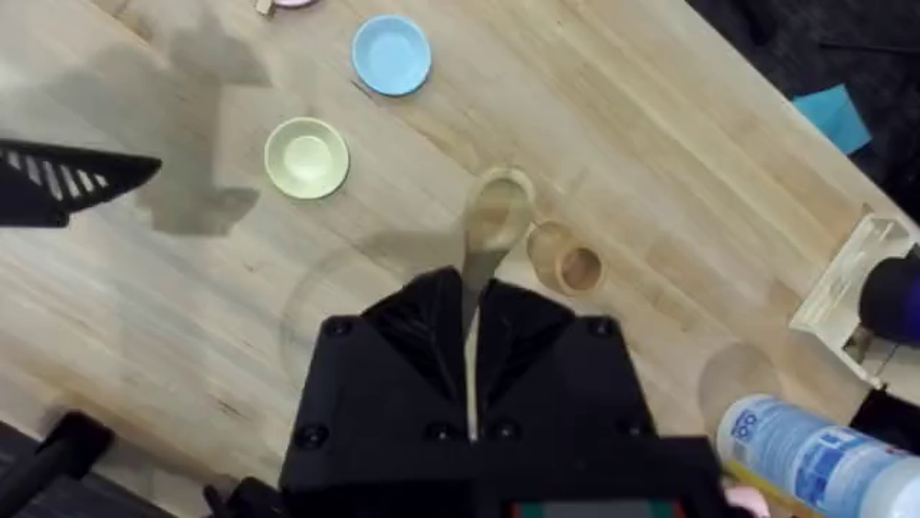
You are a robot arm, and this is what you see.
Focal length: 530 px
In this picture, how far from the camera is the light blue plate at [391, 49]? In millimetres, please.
536
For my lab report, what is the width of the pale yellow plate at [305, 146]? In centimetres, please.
7.9
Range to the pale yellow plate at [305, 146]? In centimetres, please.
52.2
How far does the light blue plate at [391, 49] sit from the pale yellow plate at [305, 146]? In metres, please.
0.132
